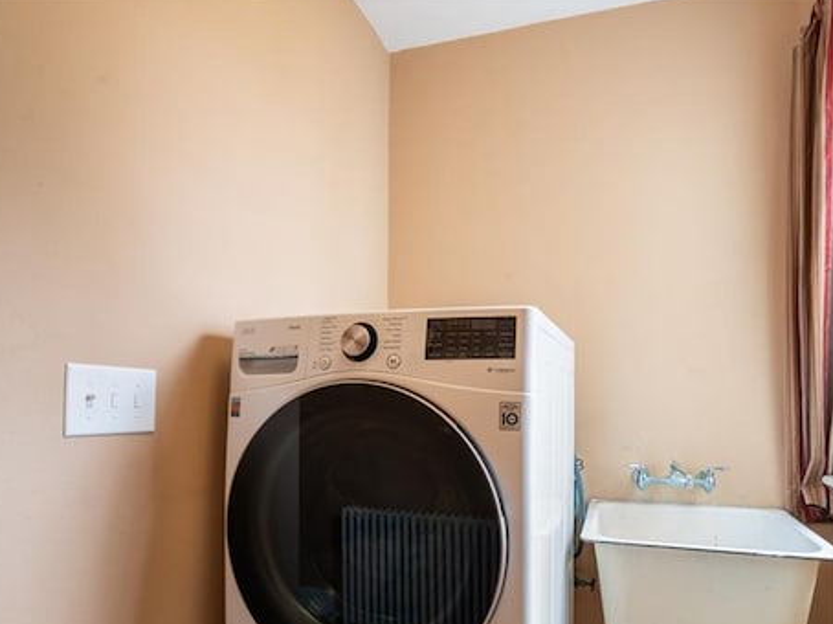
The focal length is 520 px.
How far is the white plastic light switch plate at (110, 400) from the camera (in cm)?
91.1
